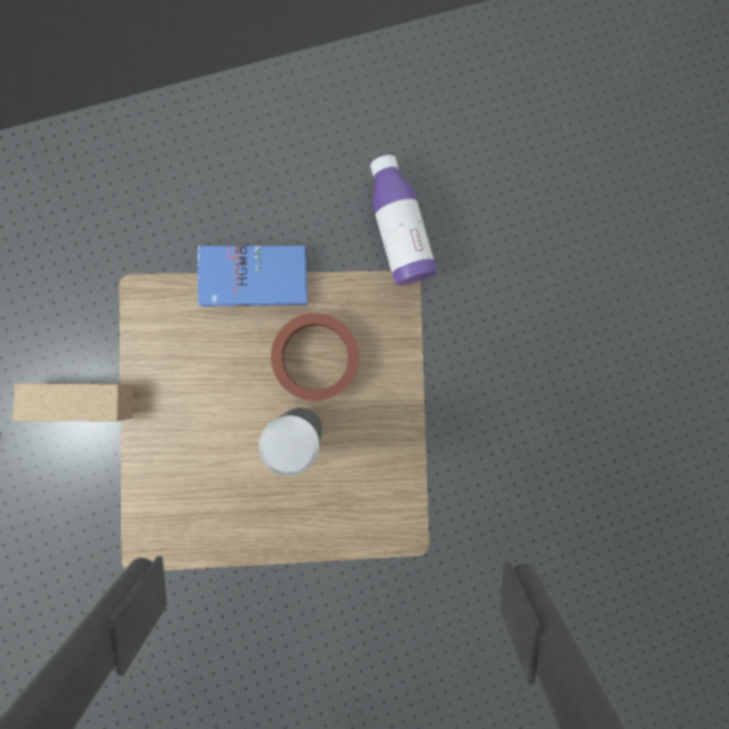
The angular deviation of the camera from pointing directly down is 5 deg.
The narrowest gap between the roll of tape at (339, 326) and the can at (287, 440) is 0.011 m.
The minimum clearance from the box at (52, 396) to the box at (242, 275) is 0.118 m.
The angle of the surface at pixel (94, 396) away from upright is 90 deg.
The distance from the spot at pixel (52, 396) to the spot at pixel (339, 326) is 0.313 m.
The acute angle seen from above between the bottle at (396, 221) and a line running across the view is 74 deg.
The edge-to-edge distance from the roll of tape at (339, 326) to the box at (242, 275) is 0.013 m.
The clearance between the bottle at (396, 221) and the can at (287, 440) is 0.176 m.
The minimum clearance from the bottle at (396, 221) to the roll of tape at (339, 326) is 0.075 m.
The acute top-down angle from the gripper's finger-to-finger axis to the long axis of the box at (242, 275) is 2 deg.
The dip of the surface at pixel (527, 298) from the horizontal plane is 0 deg.
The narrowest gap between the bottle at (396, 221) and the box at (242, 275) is 0.089 m.
